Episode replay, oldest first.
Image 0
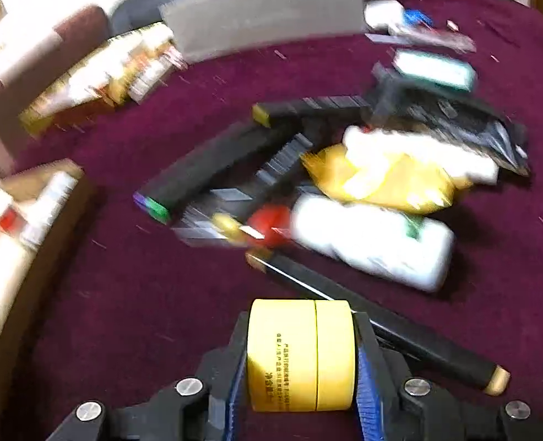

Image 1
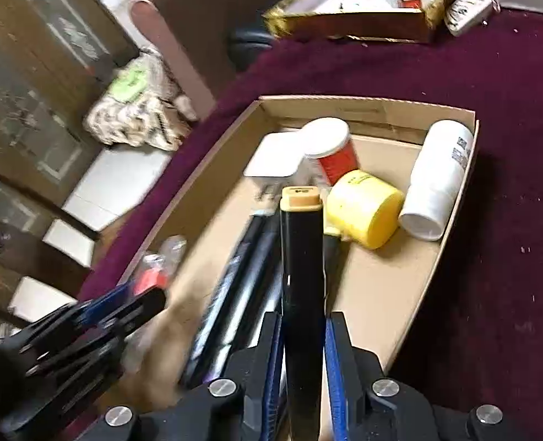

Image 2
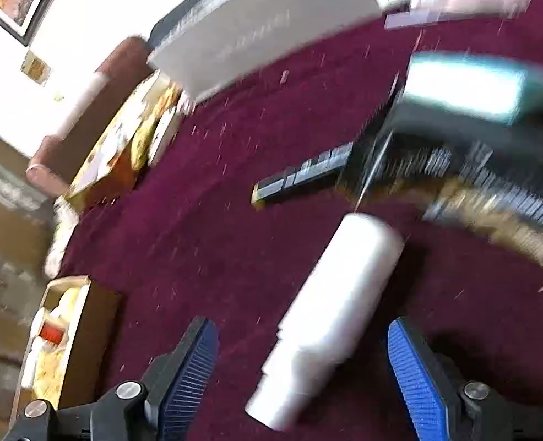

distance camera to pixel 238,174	27.7 centimeters
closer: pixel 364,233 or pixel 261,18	pixel 364,233
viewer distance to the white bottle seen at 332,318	12.5 centimeters
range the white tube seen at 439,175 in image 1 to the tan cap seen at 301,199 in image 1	11.2 centimeters
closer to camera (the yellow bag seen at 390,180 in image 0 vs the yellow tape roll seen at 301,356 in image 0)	the yellow tape roll
